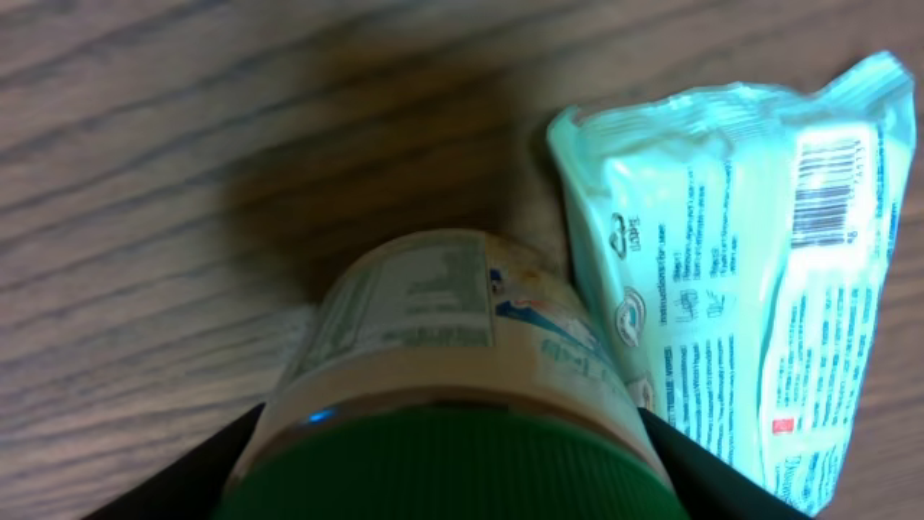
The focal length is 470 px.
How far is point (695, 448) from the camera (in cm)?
7.3
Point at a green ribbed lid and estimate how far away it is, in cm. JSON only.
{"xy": [419, 462], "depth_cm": 5.2}
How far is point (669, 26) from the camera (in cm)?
9.9
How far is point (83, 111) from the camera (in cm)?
9.3
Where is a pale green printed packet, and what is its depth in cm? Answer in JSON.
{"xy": [737, 181], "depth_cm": 9.7}
